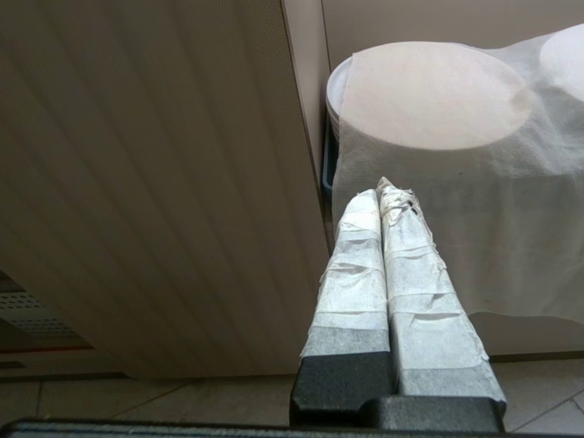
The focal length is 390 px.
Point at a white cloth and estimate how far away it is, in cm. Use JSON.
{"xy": [579, 210], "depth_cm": 43.1}
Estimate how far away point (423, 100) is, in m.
0.447
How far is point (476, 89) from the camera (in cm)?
46.3
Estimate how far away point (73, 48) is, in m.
0.293
